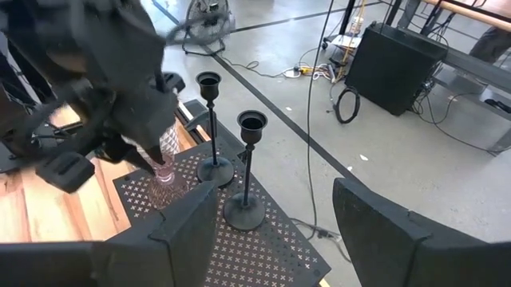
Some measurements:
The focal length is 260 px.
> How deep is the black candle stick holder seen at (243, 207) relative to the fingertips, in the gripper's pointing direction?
About 262mm, forward only.
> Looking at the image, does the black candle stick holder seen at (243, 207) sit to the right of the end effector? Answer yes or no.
No
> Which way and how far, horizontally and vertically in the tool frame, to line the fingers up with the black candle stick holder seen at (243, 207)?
You'd move 27mm to the left and 187mm down.
